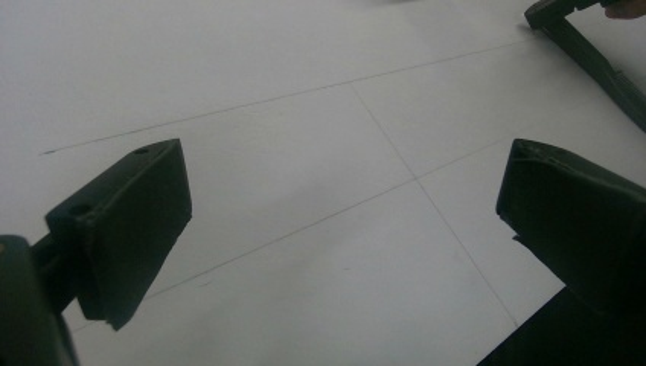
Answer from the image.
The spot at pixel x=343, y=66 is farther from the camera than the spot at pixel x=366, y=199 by 6 cm.
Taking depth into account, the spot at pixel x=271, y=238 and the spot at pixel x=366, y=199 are 7 cm apart.
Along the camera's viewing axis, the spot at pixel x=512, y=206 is 8 cm out.
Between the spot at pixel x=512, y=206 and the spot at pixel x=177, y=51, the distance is 23 cm.
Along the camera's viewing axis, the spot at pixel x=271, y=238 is 18 cm out.
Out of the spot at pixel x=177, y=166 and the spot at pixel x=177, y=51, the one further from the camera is the spot at pixel x=177, y=51.
